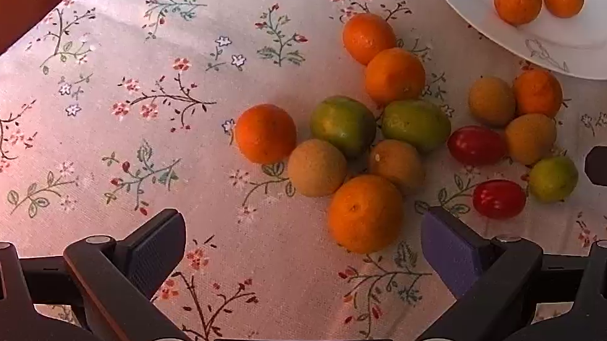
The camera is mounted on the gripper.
1. If a tracker's offset is estimated x minus true x (rightward positive), and it put the estimate on the orange seen at <264, 131> when the truth was the small red tomato seen at <494, 197>, is the offset positive or negative?
negative
2. If the image is rotated 180 degrees, which side of the small red tomato seen at <494, 197> does the orange seen at <264, 131> end up on: left or right?
right
